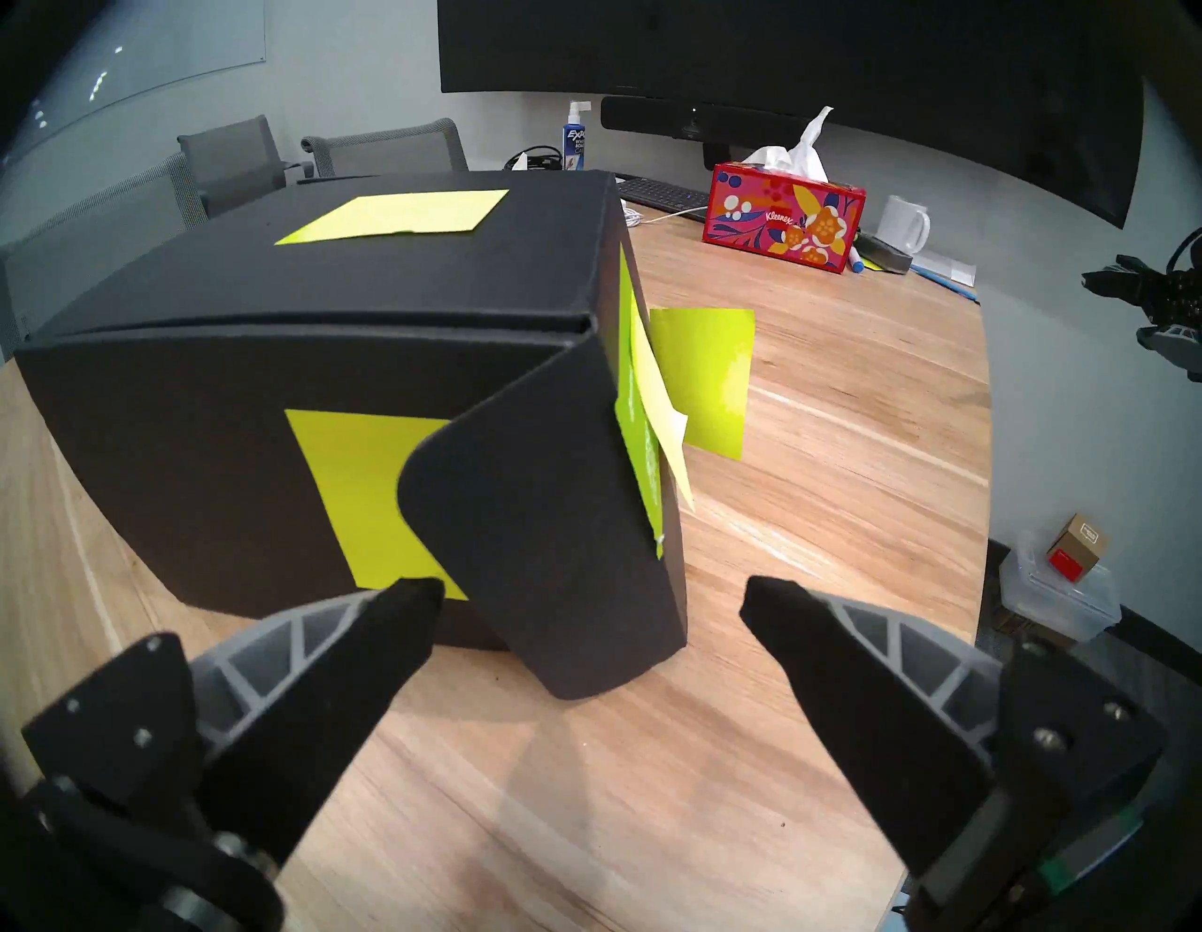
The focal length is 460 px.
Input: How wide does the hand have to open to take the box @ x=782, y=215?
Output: 12.0 cm
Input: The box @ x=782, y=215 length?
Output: 22.4 cm
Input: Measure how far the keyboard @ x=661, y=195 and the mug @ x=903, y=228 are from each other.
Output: 49.1 cm
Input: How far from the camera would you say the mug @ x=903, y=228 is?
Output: 76.9 cm
